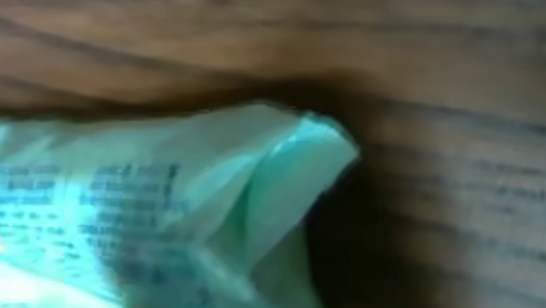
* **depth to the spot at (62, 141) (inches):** 4.3
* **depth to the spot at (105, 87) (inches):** 4.7
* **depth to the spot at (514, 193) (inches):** 3.3
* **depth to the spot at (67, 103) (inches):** 5.0
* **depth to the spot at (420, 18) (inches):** 3.1
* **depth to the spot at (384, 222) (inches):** 3.9
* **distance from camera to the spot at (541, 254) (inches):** 3.4
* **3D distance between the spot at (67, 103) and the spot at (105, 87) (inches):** 0.5
